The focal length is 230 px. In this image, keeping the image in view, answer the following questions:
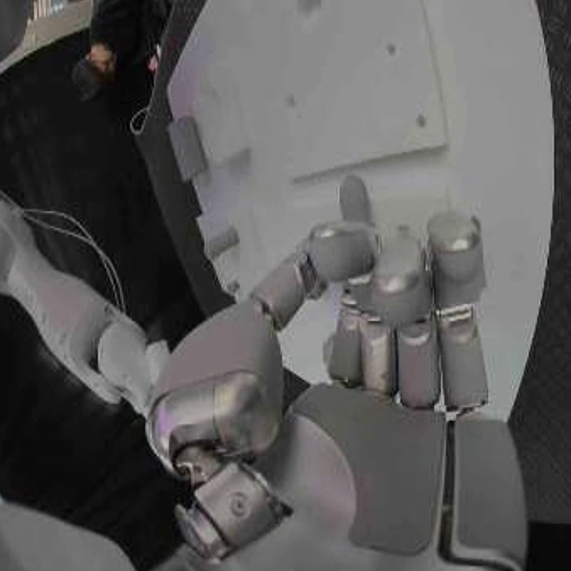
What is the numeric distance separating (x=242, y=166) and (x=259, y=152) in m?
0.032

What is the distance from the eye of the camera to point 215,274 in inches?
16.44

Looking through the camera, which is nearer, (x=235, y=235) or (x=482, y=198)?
(x=482, y=198)

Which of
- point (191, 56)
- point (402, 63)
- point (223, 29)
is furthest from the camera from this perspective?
point (191, 56)

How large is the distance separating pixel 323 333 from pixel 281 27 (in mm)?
210

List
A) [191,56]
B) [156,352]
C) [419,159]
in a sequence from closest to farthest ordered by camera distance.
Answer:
1. [419,159]
2. [191,56]
3. [156,352]

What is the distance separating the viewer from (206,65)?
177 mm

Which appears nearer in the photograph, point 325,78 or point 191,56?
point 325,78

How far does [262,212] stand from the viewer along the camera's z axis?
0.207 metres

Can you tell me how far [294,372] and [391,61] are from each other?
1.081 ft

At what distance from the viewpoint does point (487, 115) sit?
0.193ft

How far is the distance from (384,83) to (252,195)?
148mm

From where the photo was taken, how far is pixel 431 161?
0.087 m

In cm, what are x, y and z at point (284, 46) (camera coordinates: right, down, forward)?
(-0.5, -11.8, 11.0)

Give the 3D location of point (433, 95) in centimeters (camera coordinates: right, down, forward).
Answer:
(6.1, -6.4, 6.8)

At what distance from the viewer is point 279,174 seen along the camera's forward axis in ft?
0.555

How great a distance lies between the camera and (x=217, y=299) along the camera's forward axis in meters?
0.486

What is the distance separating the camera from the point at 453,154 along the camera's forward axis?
0.078m

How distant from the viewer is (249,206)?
0.220m

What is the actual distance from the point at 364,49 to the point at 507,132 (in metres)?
0.074

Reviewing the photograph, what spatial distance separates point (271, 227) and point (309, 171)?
2.99 inches

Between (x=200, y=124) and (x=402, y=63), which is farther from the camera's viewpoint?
(x=200, y=124)

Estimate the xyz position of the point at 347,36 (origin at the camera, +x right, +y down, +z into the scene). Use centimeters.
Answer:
(2.7, -9.8, 8.1)
